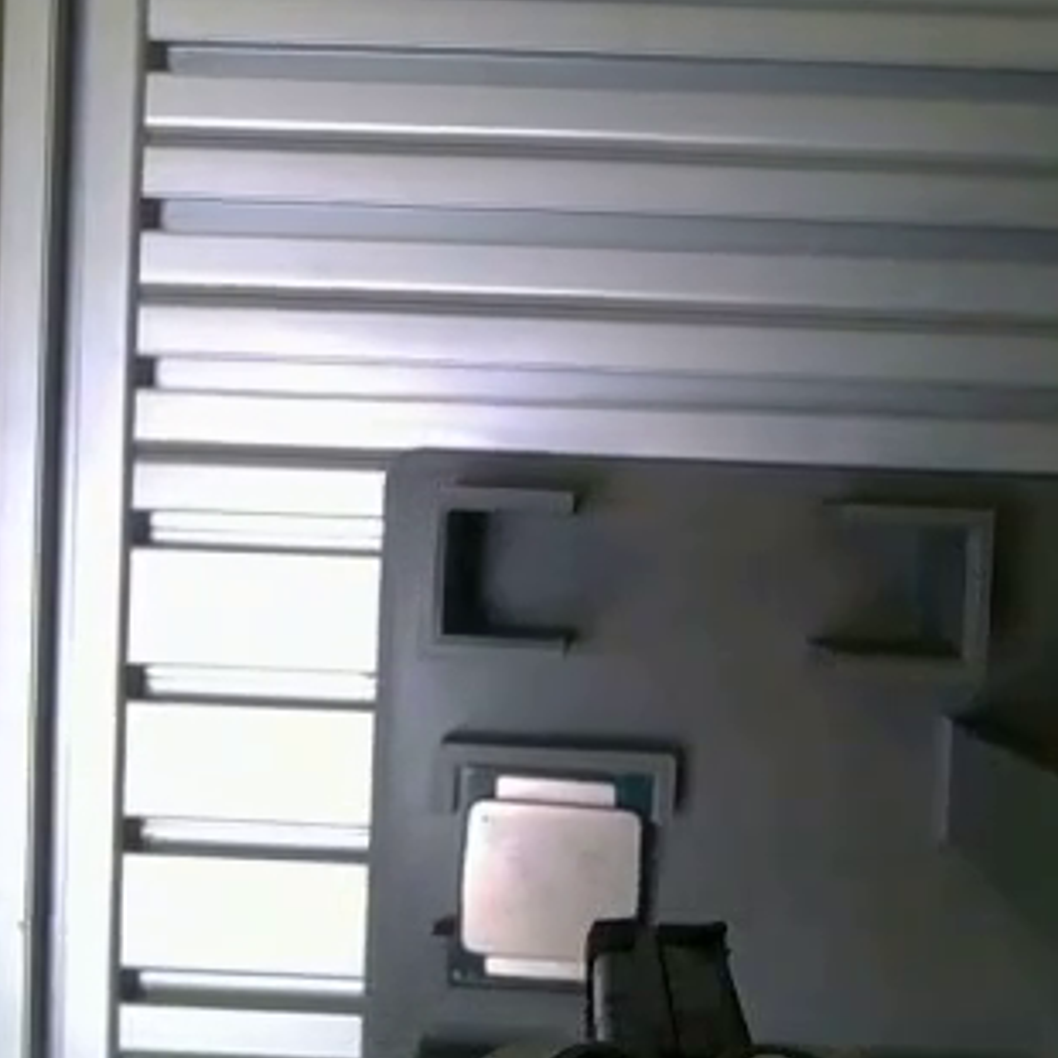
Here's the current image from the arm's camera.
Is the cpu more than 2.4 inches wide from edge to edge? No
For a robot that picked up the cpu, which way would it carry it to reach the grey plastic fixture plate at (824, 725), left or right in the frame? Right
